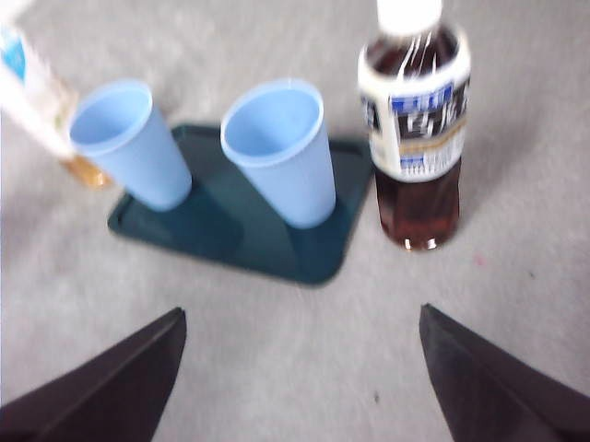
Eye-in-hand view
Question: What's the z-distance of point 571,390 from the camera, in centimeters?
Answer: Approximately 7.7 centimeters.

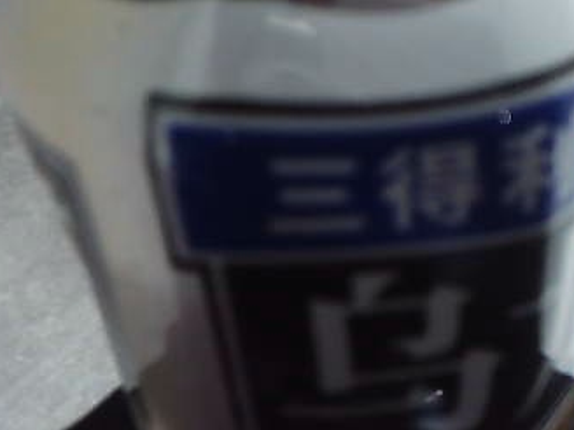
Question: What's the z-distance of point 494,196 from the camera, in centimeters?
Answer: Approximately 22.5 centimeters.

